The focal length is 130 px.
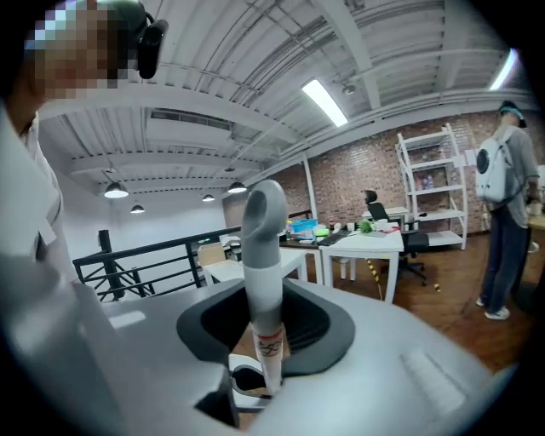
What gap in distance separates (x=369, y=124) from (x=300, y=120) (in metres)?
1.598

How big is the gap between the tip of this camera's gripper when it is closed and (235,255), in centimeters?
97.3

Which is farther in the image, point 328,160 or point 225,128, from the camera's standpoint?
point 328,160

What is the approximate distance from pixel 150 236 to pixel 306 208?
21.789ft

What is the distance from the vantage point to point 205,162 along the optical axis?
3.232 m

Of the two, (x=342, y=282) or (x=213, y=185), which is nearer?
(x=342, y=282)

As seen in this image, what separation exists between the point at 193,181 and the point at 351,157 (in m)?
5.442

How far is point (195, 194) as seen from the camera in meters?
6.275

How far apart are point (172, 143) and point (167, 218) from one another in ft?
15.497

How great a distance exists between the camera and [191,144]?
213.2cm

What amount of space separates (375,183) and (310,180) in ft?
5.253

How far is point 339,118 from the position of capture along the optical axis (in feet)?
5.449

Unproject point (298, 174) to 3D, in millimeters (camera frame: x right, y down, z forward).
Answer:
(886, -1192, 3679)

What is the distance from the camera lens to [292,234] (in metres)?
1.462

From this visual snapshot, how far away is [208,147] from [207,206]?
4.830 metres

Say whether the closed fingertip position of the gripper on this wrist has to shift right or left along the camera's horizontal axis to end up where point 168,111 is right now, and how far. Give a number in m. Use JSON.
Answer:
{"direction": "left", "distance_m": 1.534}

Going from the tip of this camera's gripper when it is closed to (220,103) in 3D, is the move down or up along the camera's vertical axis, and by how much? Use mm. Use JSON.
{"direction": "up", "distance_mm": 1769}

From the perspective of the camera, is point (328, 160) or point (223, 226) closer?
point (328, 160)

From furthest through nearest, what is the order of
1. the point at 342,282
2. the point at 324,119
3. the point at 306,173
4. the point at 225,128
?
the point at 306,173 → the point at 324,119 → the point at 225,128 → the point at 342,282

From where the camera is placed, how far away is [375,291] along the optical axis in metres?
1.119

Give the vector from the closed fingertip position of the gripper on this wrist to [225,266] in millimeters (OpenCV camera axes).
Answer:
(-333, 361, 830)

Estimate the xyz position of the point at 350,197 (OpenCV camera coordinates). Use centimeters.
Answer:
(193.4, -40.3, 273.2)

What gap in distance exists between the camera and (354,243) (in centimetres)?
89.6

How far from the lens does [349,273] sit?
1.662m

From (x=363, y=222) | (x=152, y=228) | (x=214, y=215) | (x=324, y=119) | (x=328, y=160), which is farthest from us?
(x=214, y=215)

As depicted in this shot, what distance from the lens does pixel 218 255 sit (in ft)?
3.438

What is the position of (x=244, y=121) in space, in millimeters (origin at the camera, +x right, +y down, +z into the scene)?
(-412, -1607, 1925)
